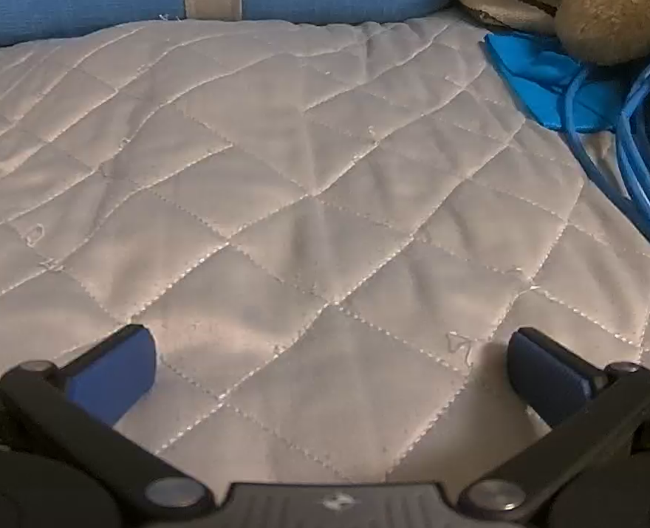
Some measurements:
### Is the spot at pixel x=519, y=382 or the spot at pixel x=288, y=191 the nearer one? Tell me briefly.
I'd say the spot at pixel x=519, y=382.

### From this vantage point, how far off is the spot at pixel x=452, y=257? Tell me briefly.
Depth: 186 mm.

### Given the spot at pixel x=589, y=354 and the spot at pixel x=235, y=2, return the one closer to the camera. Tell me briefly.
It's the spot at pixel x=589, y=354.

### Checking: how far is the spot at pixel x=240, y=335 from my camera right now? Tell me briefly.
Somewhere near 156 mm.

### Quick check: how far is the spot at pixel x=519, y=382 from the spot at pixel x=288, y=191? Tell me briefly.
I get 116 mm.

